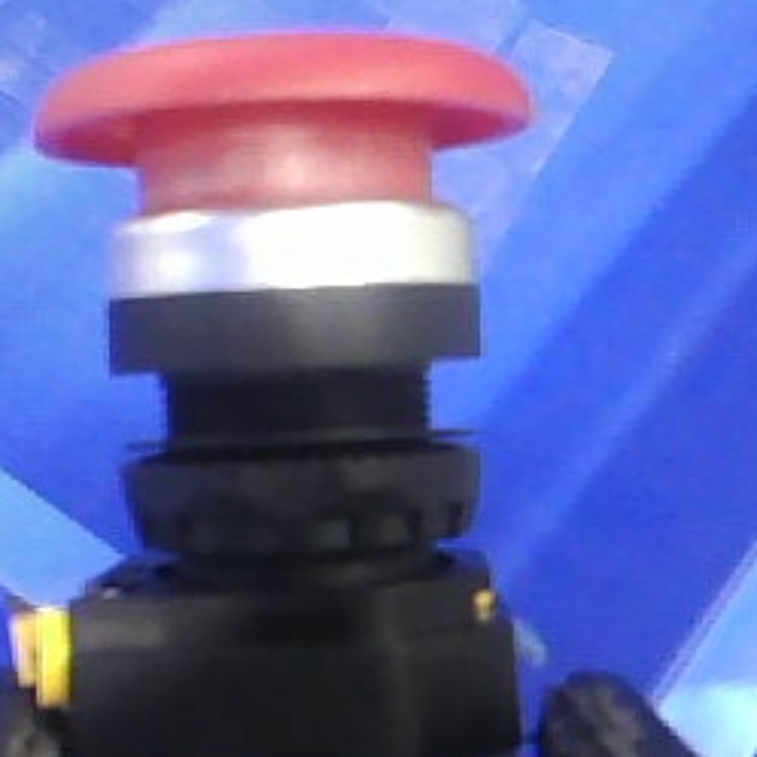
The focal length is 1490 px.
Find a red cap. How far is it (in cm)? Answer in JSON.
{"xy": [253, 120], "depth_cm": 10.7}
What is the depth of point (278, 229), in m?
0.106
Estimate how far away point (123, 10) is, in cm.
49.6
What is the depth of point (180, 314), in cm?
10.8
